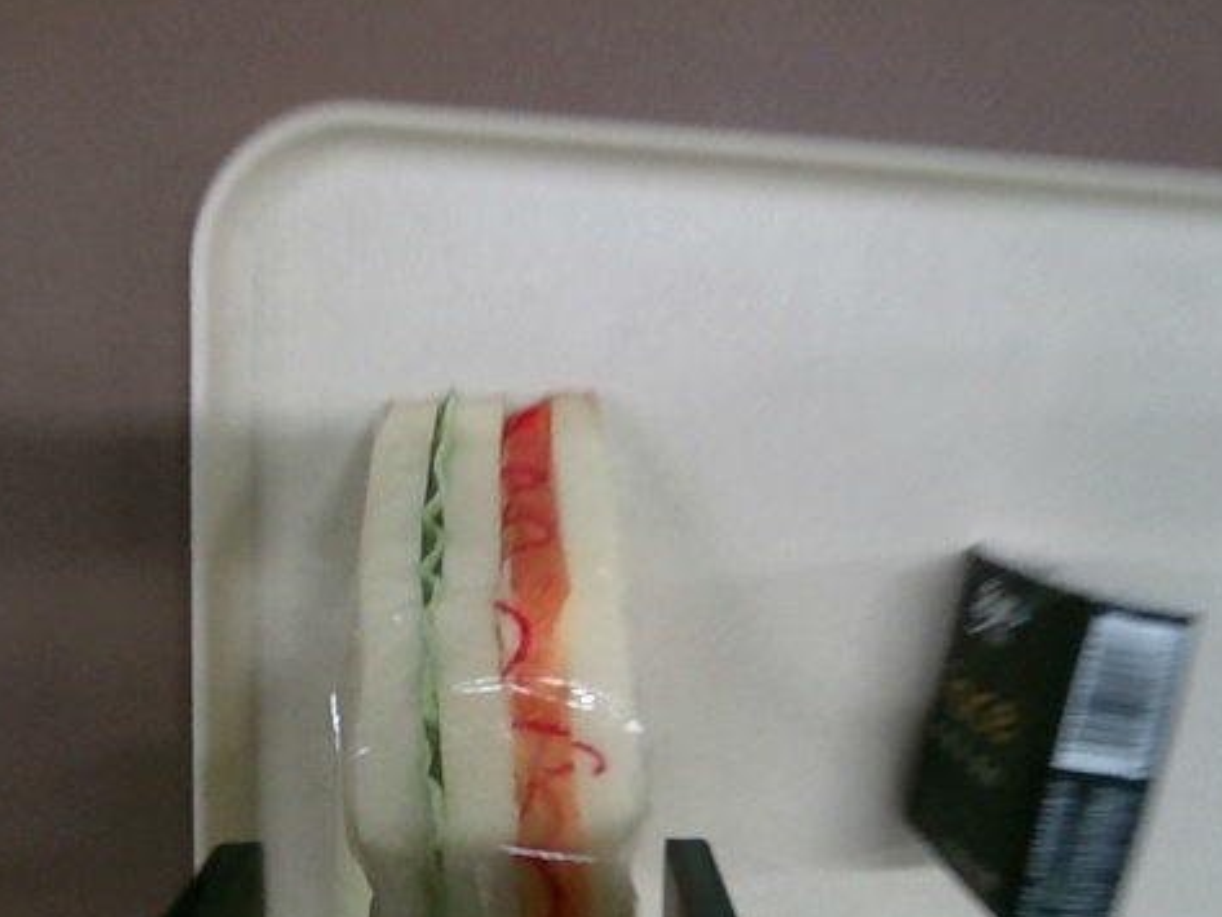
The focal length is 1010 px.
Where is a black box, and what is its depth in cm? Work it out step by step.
Pixel: (1042, 745)
Edge pixels: (997, 913), (1082, 594)
Size in pixels = √((1082 − 997)² + (913 − 594)²) = 330 px
Actual size ≈ 7.1 cm
Depth = focal length × actual size ÷ size in pixels = 1010 × 7.1 ÷ 330 = 21.7 cm
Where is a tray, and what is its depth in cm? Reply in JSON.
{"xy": [869, 360], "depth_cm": 24.3}
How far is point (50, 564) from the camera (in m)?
0.228
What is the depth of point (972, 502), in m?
0.250
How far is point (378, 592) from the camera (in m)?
0.166
